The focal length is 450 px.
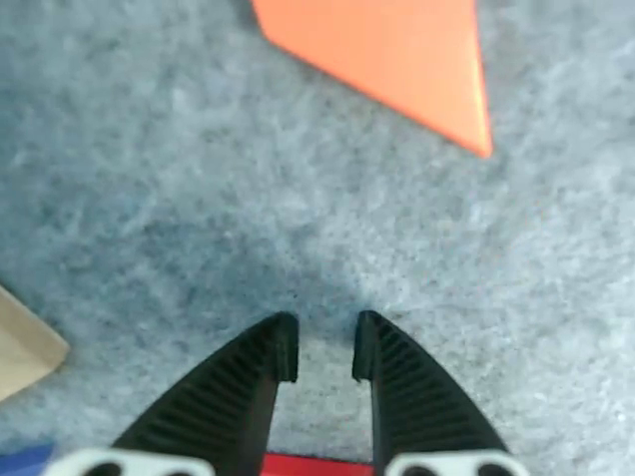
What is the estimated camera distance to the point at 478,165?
99mm

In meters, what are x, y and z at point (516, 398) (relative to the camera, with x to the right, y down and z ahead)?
(0.059, 0.048, 0.133)

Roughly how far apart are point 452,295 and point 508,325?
0.77 inches

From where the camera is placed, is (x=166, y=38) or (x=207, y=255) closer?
(x=166, y=38)

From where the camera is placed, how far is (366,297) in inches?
4.53

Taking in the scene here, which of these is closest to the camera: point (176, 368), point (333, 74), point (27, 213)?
point (333, 74)

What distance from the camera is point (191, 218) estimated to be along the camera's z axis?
103 mm

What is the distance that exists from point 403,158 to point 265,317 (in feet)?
0.176

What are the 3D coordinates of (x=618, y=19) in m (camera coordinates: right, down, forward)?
(0.058, -0.042, 0.085)

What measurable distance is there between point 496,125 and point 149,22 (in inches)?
2.81

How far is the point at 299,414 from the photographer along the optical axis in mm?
135

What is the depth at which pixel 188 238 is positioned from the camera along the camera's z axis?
0.106 m

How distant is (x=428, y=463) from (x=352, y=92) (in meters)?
0.069

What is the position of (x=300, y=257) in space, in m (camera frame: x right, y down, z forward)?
(-0.004, 0.005, 0.109)

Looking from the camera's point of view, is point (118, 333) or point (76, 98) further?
point (118, 333)

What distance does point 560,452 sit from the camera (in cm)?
14.3

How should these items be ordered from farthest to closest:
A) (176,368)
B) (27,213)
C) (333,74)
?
(176,368)
(27,213)
(333,74)

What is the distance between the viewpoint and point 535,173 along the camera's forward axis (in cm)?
10.0

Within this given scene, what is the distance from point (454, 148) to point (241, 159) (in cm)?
4.6

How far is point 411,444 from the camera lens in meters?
0.080

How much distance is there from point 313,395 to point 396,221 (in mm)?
60

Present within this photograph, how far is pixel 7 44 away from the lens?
0.281 feet
